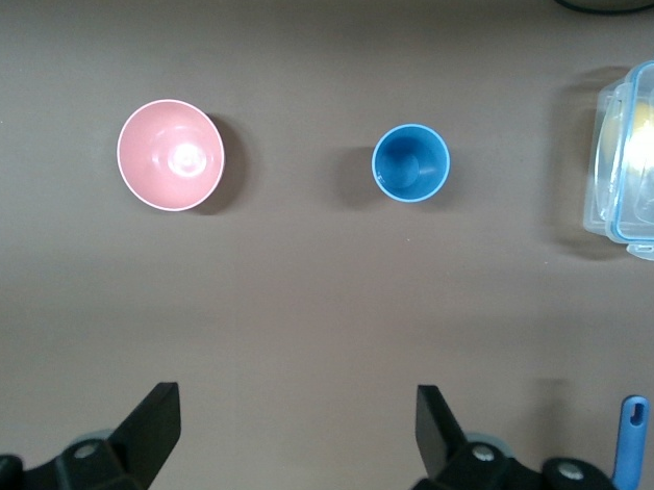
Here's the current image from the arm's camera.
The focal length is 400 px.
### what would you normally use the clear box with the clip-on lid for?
it's normally used for storing food and keeping it fresh.

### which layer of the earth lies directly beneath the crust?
the mantle

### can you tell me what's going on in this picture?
a camera looks down past two black gripper fingers at a grey surface with a pink bowl, a small blue cup, a clear lidded container and a blue handle.

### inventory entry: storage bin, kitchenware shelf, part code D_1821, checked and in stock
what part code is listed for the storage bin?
the part code listed is D_1821.

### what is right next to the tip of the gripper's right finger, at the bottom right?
a blue handle is sticking up next to the right side of the gripper.

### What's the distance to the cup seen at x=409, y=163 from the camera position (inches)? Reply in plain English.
Along the camera's viewing axis, the cup seen at x=409, y=163 is 20.9 inches out.

